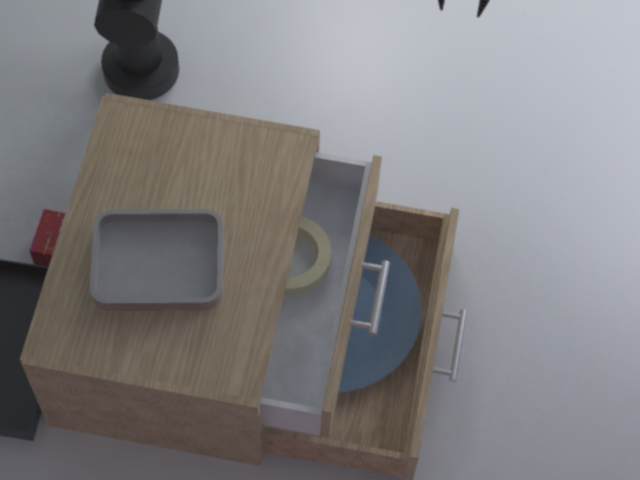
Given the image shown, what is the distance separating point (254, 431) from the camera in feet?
5.823

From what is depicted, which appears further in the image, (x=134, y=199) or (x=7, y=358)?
(x=7, y=358)

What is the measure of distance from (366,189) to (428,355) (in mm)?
235

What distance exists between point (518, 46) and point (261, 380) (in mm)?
795

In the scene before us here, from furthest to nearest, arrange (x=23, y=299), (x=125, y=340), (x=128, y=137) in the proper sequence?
(x=23, y=299) > (x=128, y=137) > (x=125, y=340)

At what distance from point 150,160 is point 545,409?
0.639 meters

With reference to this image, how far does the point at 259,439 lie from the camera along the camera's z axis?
1800mm

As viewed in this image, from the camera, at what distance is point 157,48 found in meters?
2.109

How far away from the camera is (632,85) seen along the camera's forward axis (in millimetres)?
2192

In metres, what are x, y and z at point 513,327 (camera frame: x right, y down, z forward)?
(0.275, 0.124, 1.996)

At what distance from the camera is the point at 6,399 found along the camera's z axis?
75.79 inches

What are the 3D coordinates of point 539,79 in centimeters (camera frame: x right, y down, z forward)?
(34.2, -25.0, 219.3)

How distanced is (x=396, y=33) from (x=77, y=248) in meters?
0.699

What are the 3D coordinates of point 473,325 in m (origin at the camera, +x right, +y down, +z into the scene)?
(0.218, 0.121, 1.996)

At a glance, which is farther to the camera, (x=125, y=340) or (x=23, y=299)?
(x=23, y=299)

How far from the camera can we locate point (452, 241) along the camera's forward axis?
194.2 cm

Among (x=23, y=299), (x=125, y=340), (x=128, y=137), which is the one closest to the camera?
(x=125, y=340)

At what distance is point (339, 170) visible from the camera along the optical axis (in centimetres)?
191.7

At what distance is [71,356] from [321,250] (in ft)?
1.215

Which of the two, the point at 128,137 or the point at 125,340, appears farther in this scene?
the point at 128,137

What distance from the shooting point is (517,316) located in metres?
2.004

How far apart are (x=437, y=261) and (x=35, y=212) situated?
1.957 feet

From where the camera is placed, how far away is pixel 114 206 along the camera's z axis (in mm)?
1823
